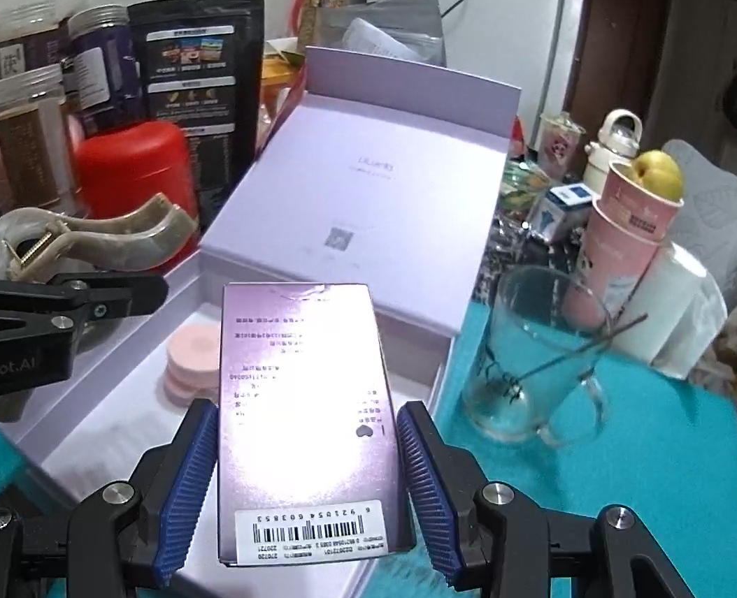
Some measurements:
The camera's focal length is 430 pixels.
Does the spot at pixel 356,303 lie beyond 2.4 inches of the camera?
yes
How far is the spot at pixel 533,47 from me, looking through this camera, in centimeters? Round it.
80 centimeters
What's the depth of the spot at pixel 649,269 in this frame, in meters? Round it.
0.36 meters
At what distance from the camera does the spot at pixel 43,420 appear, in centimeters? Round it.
21 centimeters
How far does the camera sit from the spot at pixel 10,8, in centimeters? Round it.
21 centimeters
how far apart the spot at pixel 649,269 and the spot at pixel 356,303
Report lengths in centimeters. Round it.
36 centimeters
